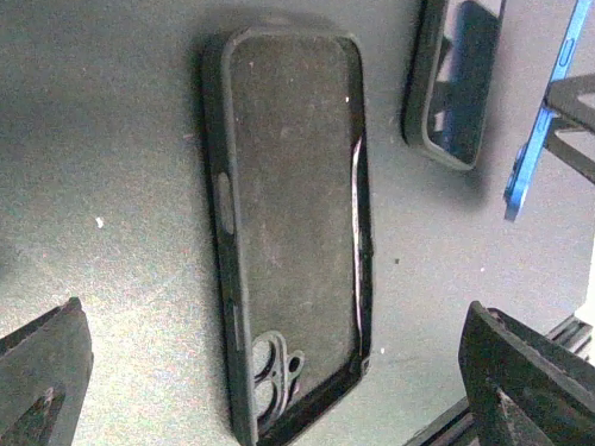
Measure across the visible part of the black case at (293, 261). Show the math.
Physical size: about 15.6 cm
Opposite edges: (278, 26), (304, 429)
Apparent size = sqrt((304 - 278)^2 + (429 - 26)^2) = 404 px
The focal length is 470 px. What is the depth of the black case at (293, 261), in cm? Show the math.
Distance = focal length * physical size / apparent size = 470 * 15.6 / 404 = 18.1 cm
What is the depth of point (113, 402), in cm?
13.1
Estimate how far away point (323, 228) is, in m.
0.193
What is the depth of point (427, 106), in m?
0.223
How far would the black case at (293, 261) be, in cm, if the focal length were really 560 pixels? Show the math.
Distance = focal length * physical size / apparent size = 560 * 15.6 / 404 = 21.6 cm
